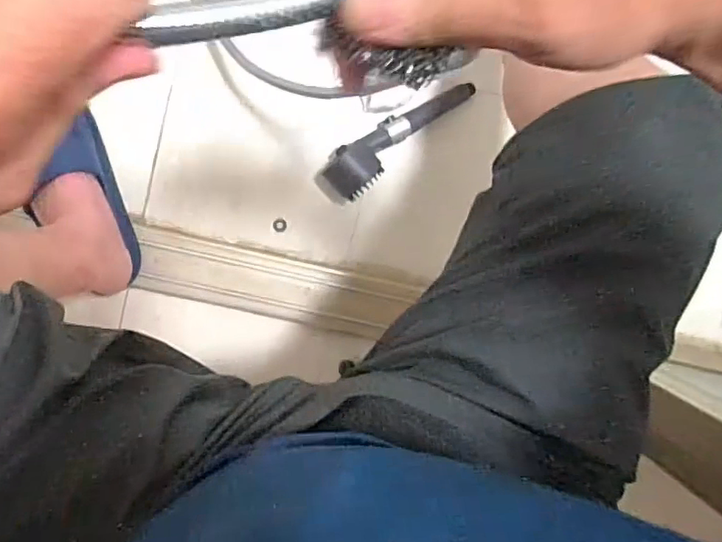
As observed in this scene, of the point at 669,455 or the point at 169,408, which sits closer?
the point at 169,408

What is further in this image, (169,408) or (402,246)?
(402,246)

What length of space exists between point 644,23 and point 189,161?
26.55 inches

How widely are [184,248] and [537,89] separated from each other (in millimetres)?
502

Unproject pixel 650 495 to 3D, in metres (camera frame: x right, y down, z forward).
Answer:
(0.272, 0.211, 0.600)

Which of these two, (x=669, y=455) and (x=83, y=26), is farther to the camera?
(x=669, y=455)

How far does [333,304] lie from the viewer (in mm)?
825

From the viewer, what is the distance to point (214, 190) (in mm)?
798

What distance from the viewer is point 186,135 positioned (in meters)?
0.772

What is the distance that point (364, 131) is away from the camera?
803 mm

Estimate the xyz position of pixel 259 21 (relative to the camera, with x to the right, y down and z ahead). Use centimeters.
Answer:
(-3.5, -8.6, 19.1)

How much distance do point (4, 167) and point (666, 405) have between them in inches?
23.97

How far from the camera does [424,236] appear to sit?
0.851 meters

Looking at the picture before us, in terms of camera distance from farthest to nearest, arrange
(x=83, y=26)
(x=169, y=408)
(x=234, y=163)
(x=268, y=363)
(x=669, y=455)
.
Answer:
(x=268, y=363)
(x=234, y=163)
(x=669, y=455)
(x=169, y=408)
(x=83, y=26)

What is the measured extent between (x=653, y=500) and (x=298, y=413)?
370mm

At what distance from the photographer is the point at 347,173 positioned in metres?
0.752

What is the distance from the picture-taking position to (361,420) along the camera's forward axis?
433 millimetres

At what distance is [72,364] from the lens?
0.381m

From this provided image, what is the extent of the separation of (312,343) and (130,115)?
0.441 meters

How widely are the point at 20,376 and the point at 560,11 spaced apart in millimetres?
360

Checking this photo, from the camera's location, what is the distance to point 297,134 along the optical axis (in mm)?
796

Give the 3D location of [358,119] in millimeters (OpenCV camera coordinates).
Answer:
(-6, -215, 804)

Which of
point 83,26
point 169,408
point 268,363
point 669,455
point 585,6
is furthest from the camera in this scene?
point 268,363
